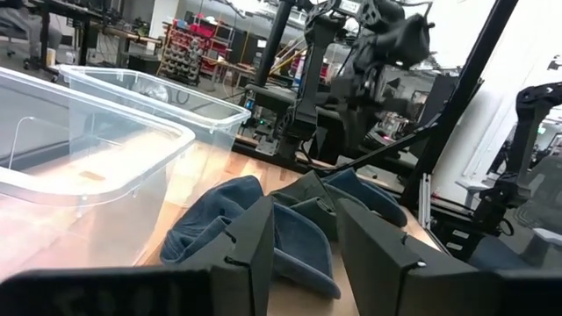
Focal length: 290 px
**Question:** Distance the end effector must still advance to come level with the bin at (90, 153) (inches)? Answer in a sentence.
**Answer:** Along the gripper's pointing direction, the bin at (90, 153) lies ahead of the fingertips by 10.5 inches.

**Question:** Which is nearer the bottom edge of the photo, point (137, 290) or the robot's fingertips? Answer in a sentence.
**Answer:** Point (137, 290) is nearer the bottom of the photo than the robot's fingertips.

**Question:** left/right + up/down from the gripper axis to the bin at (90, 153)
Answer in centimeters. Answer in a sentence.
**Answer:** The gripper should go 27.3 centimeters to the left and 6.6 centimeters down.

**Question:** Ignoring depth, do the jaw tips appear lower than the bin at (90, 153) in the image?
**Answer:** Yes.

